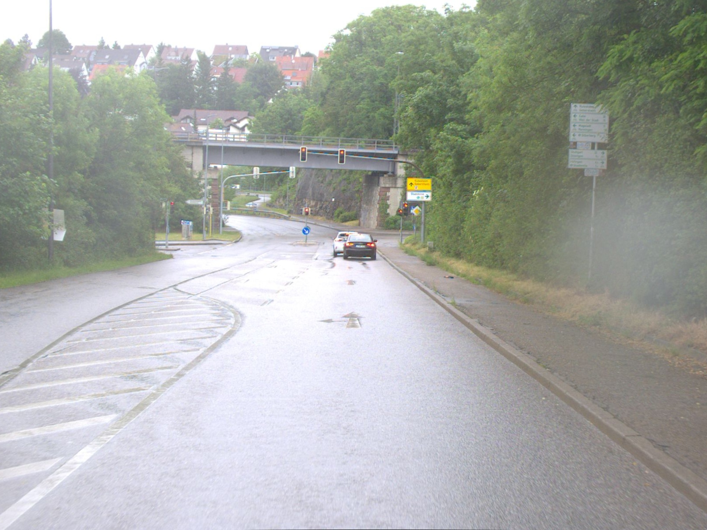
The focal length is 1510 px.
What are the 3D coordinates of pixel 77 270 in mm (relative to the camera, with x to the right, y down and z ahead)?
(-8835, 164, 48673)

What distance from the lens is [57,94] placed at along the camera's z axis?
5328cm

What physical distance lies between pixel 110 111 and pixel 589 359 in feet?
159

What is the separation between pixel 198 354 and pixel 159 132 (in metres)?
48.6

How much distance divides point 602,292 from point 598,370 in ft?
49.9

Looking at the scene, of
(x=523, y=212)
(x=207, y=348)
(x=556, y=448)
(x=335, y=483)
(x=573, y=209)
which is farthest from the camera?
(x=523, y=212)

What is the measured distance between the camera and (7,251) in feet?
159

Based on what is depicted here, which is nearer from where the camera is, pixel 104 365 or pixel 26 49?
pixel 104 365

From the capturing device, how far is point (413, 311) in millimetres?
29545

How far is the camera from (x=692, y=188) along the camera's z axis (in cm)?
2097

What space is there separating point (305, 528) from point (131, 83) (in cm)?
5869

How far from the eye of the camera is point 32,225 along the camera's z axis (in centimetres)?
4692

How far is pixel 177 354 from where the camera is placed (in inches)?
736

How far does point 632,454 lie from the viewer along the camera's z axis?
10581mm

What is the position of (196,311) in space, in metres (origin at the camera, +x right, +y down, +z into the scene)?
(-2.94, 0.86, 28.46)

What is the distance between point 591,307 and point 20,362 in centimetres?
1397

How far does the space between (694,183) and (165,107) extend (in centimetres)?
4760

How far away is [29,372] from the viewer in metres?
16.4

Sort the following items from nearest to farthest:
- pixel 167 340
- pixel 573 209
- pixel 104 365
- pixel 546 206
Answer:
pixel 104 365
pixel 167 340
pixel 573 209
pixel 546 206

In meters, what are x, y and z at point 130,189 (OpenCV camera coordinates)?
(-9.91, -3.32, 67.27)

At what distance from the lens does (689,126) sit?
68.6 feet

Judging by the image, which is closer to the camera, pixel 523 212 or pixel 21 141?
pixel 21 141

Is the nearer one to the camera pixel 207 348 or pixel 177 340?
pixel 207 348
